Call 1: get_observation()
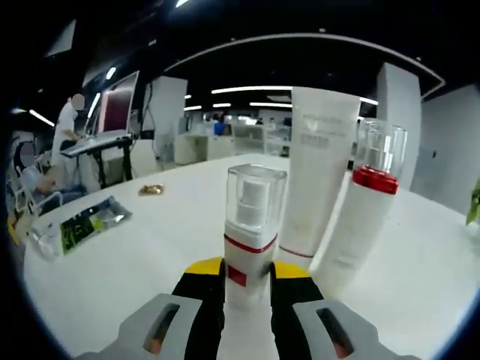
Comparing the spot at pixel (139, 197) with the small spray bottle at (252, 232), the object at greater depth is the spot at pixel (139, 197).
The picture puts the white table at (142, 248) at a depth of 16 cm.
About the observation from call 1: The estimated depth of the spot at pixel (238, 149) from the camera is 197 cm.
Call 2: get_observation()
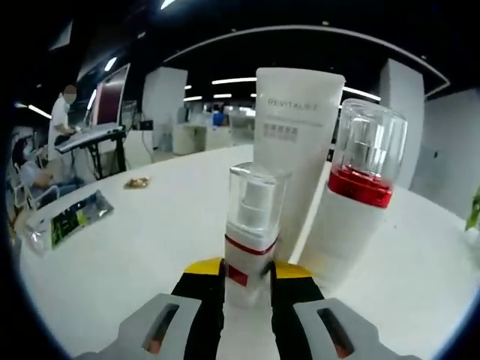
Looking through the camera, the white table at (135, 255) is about 14 cm away.
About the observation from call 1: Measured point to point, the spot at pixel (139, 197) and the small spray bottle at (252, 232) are 33 cm apart.
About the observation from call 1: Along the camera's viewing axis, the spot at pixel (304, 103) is 11 cm out.
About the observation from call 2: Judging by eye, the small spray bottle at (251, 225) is 8 cm from the camera.
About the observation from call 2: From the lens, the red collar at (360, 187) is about 6 cm away.
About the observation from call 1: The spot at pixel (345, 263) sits 10 cm from the camera.
